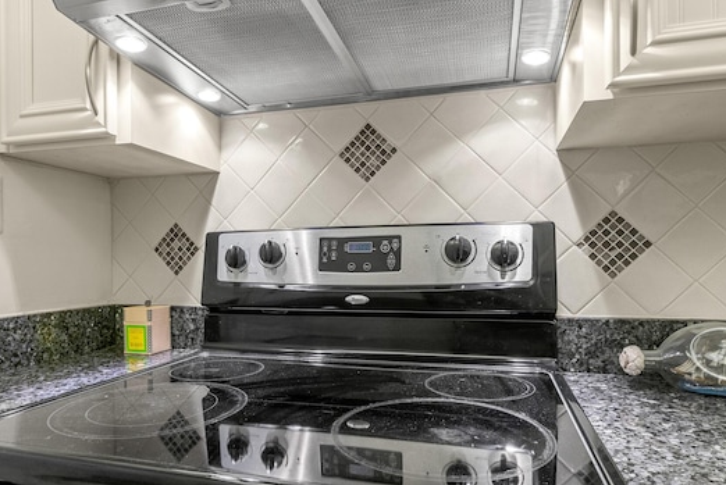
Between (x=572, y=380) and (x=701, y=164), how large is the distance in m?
0.53

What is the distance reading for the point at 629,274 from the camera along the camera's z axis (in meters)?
1.08

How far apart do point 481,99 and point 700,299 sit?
65 centimetres

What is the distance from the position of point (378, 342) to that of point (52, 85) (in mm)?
912

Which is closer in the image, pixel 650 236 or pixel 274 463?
pixel 274 463

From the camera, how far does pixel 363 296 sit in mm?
1118

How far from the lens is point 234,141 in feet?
4.47

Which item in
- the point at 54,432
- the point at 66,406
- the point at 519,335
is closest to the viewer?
the point at 54,432

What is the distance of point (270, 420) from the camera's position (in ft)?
2.31

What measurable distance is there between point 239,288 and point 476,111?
0.73 meters

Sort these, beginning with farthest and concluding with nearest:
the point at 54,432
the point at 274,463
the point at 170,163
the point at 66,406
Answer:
the point at 170,163 > the point at 66,406 > the point at 54,432 > the point at 274,463

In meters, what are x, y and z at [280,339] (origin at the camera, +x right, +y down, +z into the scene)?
(-0.20, 0.24, 1.18)

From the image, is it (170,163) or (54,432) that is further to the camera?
(170,163)

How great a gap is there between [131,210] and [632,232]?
52.3 inches

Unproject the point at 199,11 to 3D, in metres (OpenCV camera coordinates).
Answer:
(-0.28, -0.40, 0.84)

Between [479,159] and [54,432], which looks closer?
[54,432]

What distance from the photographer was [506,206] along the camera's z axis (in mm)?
1152

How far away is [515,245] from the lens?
1050 millimetres

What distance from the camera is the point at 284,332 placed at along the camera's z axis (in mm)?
1183

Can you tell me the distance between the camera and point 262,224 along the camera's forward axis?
1.31 m

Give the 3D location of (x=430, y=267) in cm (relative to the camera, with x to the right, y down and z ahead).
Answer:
(15, 6, 109)

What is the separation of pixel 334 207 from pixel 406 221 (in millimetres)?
194

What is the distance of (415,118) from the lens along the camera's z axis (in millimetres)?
1221
